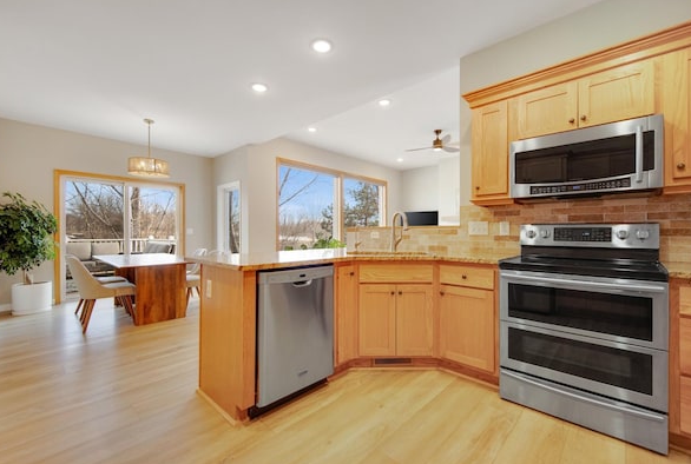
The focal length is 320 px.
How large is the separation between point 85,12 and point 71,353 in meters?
2.74

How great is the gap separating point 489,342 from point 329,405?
1.15 metres

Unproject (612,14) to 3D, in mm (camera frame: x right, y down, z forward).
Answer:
(1720, -1400, 2045)

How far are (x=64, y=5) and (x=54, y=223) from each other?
133 inches

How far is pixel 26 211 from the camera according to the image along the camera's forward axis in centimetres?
410

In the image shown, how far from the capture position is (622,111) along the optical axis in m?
1.83

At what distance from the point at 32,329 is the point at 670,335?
5.45m

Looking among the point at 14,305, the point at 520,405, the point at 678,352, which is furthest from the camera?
the point at 14,305

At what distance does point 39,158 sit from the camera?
4.66 meters

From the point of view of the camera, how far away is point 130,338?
3.25 metres

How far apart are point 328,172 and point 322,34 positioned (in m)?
4.35

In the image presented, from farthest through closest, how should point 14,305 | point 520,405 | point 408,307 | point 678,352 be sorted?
point 14,305, point 408,307, point 520,405, point 678,352

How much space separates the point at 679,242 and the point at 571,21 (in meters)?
1.60

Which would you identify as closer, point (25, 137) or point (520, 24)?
point (520, 24)

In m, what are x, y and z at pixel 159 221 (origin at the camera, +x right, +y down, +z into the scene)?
(-3.48, -0.18, 5.97)

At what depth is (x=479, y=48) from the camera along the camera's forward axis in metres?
2.61

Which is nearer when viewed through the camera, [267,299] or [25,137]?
[267,299]

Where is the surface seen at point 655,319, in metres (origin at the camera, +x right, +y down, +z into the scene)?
(1.53, 0.43, 1.56)

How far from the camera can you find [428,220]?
3889 mm

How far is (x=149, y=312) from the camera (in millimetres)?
3789

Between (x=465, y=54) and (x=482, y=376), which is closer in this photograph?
(x=482, y=376)

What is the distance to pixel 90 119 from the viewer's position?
4349mm

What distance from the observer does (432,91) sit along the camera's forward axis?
3798mm
